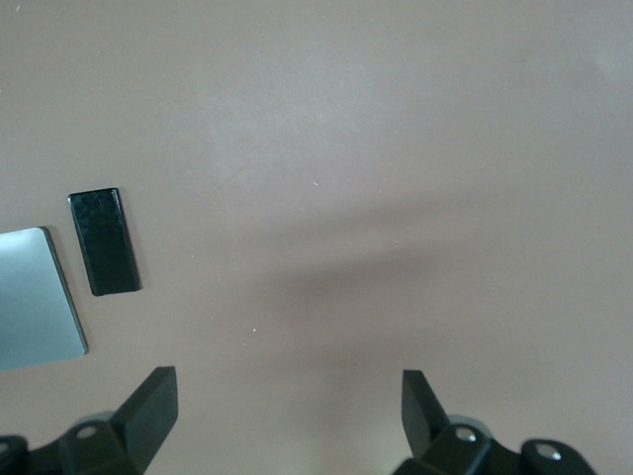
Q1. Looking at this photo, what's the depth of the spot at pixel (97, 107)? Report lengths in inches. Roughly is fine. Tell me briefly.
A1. 21 in from the camera.

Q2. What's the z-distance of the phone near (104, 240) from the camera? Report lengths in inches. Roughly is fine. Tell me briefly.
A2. Around 22 in.

